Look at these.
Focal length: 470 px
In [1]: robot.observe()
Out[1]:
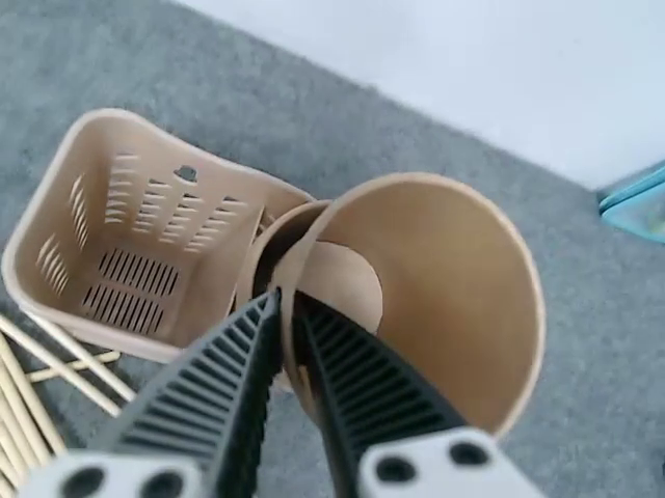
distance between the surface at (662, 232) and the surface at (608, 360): 19.7 centimeters.
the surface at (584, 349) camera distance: 48.3 centimeters.
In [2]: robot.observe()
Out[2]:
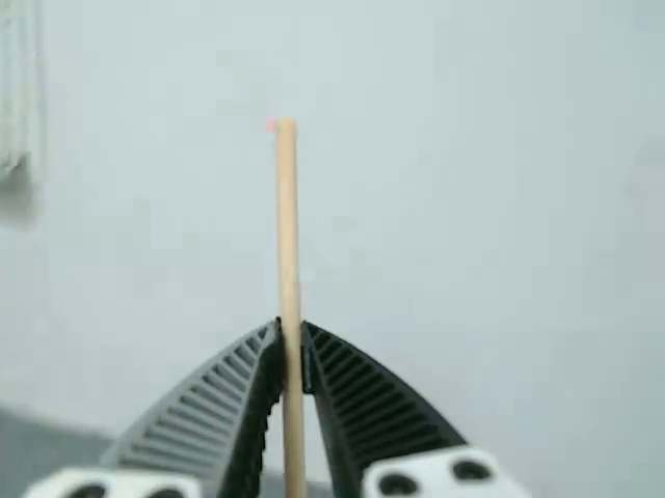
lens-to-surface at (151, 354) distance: 51.1 centimeters.
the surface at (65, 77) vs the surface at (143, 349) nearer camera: The surface at (65, 77).
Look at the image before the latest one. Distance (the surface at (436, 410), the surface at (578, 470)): 44.4 centimeters.
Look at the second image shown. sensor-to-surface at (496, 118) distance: 38.3 centimeters.
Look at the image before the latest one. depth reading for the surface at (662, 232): 57.3 centimeters.
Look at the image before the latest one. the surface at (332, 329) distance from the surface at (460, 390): 7.1 centimeters.
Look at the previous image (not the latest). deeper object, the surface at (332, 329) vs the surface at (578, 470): The surface at (578, 470).
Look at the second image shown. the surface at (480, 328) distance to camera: 44.8 centimeters.
